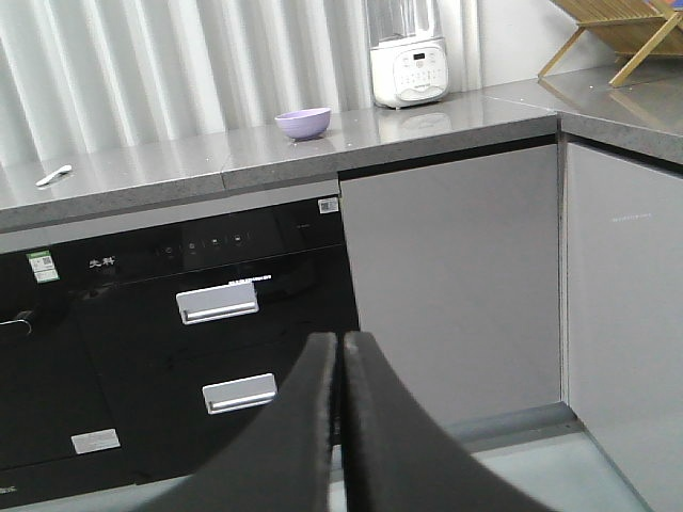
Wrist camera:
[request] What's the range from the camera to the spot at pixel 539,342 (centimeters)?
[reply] 128.5cm.
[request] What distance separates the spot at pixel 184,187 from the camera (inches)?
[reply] 41.5in.
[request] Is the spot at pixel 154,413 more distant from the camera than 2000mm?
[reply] No.
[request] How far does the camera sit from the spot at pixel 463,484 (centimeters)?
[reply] 6.6cm.
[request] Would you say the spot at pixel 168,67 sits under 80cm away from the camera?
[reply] No.
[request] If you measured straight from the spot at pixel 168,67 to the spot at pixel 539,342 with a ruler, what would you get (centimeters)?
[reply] 129.3cm.
